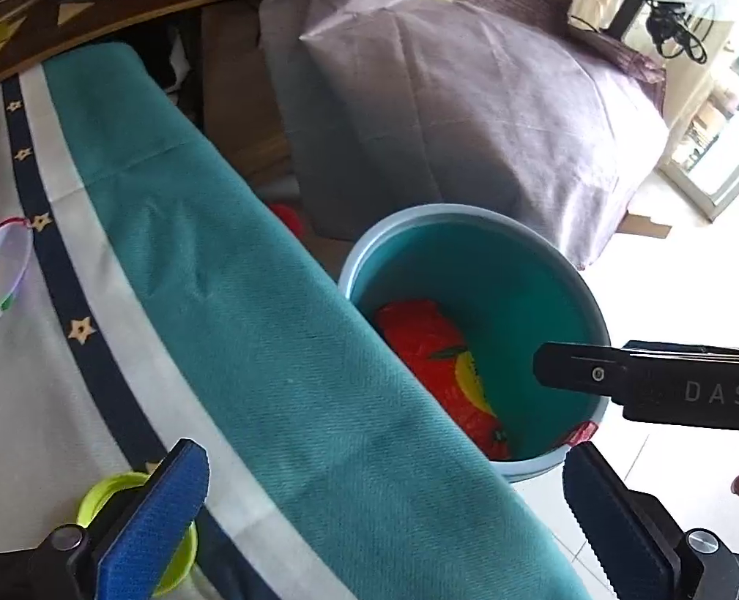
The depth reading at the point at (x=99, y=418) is 7.3 in.
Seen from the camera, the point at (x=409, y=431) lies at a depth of 8.6 in.
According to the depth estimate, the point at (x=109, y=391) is 7.7 in from the camera.
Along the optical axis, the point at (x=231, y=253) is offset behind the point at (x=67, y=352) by 2.1 in.
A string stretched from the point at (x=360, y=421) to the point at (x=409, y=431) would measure 1.0 in.
